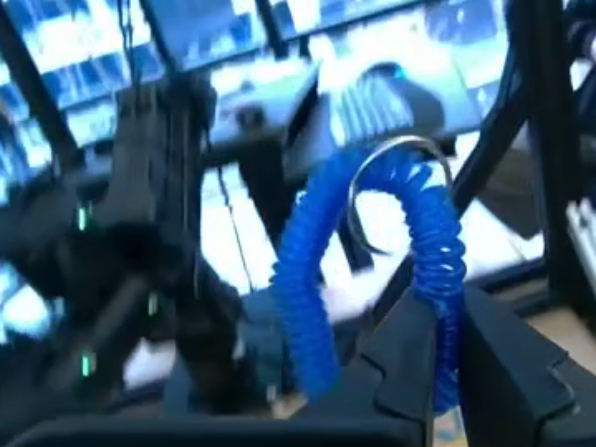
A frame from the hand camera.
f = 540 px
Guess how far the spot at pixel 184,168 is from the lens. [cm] 52.7 centimetres.
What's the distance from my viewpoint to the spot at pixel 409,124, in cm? It's roughly 89.9 centimetres from the lens.
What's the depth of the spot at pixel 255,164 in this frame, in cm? The spot at pixel 255,164 sits about 94.5 centimetres away.
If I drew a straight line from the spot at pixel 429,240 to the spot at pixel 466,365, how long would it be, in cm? approx 2.3 centimetres
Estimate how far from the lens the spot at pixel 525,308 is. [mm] 512 millimetres or so.
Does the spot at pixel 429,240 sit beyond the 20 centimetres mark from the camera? No
